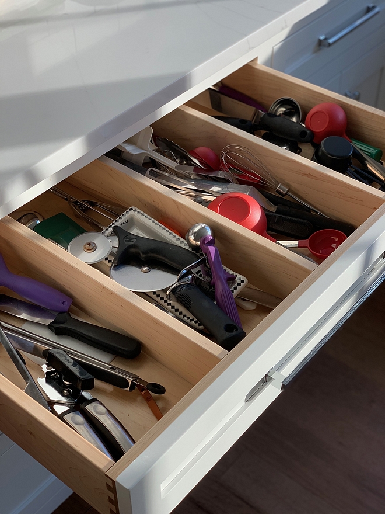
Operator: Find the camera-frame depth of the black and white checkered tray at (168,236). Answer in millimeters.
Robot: 1106 mm
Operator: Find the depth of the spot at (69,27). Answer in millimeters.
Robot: 1221 mm
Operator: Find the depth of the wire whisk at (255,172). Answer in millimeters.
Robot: 1210 mm
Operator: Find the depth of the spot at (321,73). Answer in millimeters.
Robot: 1601 mm
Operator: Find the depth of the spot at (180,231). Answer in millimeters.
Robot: 1130 mm
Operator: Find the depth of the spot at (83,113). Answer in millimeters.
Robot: 1061 mm
